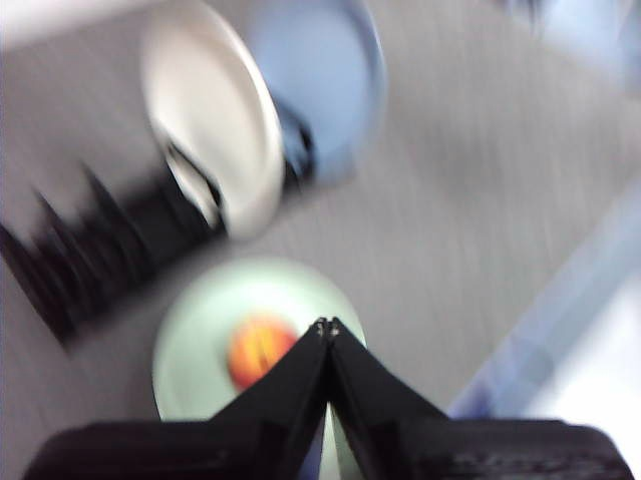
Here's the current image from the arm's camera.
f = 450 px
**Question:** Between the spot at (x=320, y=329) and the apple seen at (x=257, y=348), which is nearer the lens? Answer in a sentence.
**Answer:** When the apple seen at (x=257, y=348) and the spot at (x=320, y=329) are compared by distance to the camera, the closer is the spot at (x=320, y=329).

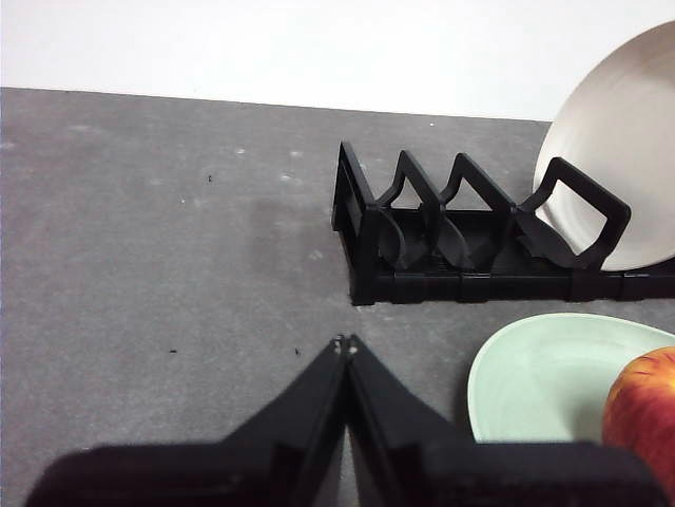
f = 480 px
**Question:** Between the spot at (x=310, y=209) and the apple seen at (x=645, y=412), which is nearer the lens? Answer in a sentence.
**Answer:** When the apple seen at (x=645, y=412) and the spot at (x=310, y=209) are compared by distance to the camera, the closer is the apple seen at (x=645, y=412).

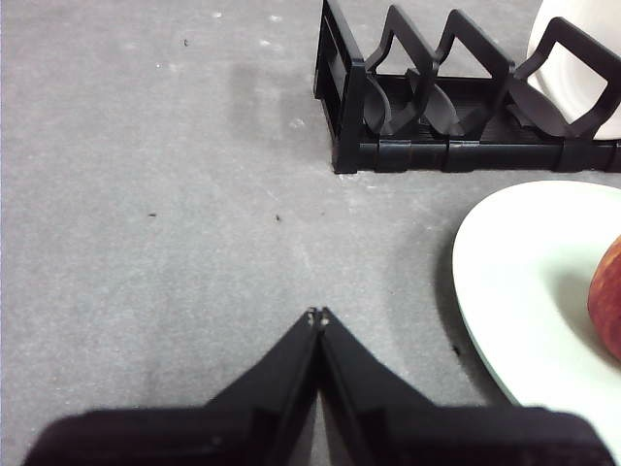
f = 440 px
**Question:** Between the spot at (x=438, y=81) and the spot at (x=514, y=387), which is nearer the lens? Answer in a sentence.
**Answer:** When the spot at (x=514, y=387) and the spot at (x=438, y=81) are compared by distance to the camera, the closer is the spot at (x=514, y=387).

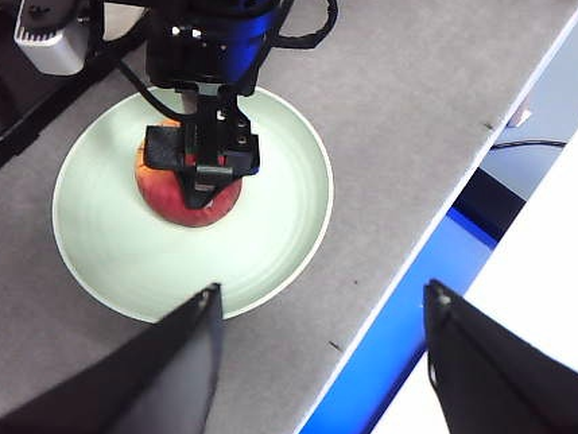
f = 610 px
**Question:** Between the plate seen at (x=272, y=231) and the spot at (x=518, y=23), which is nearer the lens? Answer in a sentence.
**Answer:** When the spot at (x=518, y=23) and the plate seen at (x=272, y=231) are compared by distance to the camera, the closer is the plate seen at (x=272, y=231).

